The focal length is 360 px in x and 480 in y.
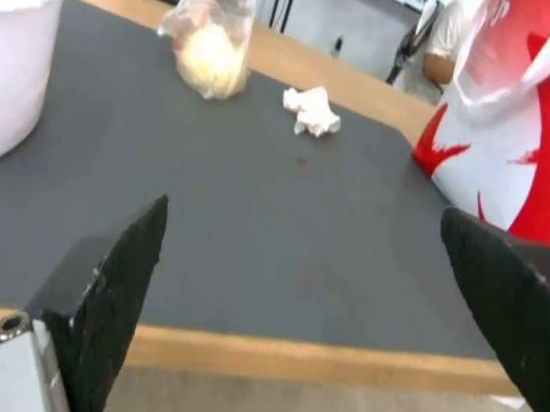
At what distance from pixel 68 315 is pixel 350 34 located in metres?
3.56

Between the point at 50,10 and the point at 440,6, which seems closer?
the point at 50,10

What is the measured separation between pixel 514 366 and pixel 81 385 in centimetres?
10.6

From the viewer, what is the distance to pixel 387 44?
3.44 metres

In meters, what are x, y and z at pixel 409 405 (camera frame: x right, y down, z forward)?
(0.502, 0.557, 1.311)

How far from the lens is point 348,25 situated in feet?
10.82

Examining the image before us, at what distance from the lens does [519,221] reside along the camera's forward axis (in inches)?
15.73

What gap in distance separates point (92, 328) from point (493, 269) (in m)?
0.10

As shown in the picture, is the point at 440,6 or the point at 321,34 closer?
the point at 440,6

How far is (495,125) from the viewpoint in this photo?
423 millimetres

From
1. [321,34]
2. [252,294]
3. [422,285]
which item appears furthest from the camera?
[321,34]

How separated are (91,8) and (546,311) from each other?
0.54 meters

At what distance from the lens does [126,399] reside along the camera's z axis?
3.080ft

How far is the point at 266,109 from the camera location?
480 mm

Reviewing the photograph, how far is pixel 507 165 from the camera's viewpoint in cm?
41.0

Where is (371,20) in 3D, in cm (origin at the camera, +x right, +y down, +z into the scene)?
(88.5, -127.9, 331.3)

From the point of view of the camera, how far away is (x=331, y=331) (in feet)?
0.86

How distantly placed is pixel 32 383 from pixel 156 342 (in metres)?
0.15

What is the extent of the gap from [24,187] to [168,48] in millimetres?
287

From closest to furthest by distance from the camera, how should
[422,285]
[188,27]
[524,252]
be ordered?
[524,252]
[422,285]
[188,27]

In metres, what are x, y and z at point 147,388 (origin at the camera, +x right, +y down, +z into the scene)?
(-0.354, 0.382, 0.980)

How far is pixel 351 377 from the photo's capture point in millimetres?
259

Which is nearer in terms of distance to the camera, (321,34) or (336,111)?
(336,111)
